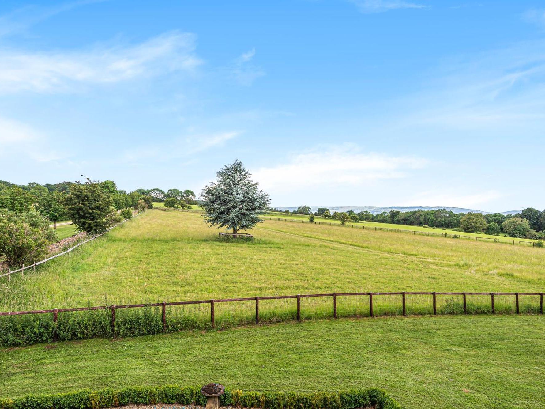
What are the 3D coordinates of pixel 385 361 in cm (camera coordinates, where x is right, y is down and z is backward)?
(341, 472, -895)

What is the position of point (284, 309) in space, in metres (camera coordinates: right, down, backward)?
(0.51, 4.55, -12.89)

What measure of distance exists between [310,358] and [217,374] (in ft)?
9.28

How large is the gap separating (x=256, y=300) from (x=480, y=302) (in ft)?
38.1

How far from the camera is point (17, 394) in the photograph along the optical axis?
23.8ft

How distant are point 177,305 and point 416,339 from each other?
9617mm

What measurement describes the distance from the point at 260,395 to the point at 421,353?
5.70m

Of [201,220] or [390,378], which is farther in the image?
[201,220]

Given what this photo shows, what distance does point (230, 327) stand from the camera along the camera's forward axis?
11689mm

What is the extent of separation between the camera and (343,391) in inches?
277

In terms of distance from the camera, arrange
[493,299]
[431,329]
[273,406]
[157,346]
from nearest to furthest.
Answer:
[273,406]
[157,346]
[431,329]
[493,299]

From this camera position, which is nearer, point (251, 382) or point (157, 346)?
point (251, 382)

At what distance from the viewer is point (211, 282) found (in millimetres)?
19049

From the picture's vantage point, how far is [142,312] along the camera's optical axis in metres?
11.2

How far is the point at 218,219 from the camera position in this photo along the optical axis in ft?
124

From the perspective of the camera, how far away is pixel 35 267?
58.2 ft

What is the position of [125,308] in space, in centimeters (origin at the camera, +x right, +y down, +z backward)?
(-545, 388, -1126)

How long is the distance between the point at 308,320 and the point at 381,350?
3.58 metres

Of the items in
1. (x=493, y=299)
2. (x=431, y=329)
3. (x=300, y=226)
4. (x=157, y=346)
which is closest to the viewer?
(x=157, y=346)

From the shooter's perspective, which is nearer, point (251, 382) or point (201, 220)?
point (251, 382)

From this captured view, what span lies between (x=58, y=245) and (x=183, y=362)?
68.0 feet

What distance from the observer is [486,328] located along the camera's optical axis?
12052 millimetres

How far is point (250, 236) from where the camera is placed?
124ft
